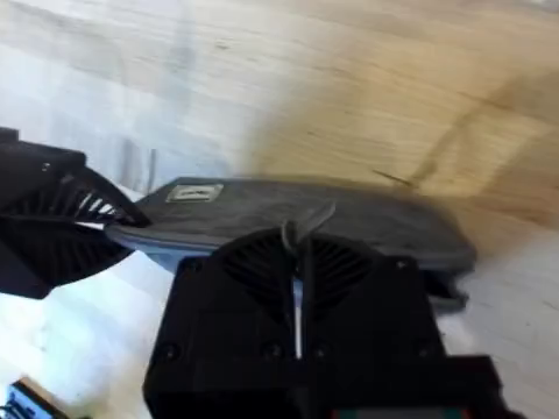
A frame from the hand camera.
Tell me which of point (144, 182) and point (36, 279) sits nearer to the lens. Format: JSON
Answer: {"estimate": "point (36, 279)"}
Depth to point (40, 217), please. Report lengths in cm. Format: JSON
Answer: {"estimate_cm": 25.4}
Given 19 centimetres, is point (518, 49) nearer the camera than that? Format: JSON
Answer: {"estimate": false}
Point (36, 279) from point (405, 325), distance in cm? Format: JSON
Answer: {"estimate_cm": 22.4}
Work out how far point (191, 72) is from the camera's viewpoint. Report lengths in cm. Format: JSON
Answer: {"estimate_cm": 36.6}
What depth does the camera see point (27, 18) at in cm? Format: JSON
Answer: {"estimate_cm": 44.6}
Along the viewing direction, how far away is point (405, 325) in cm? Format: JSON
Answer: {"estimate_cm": 11.7}
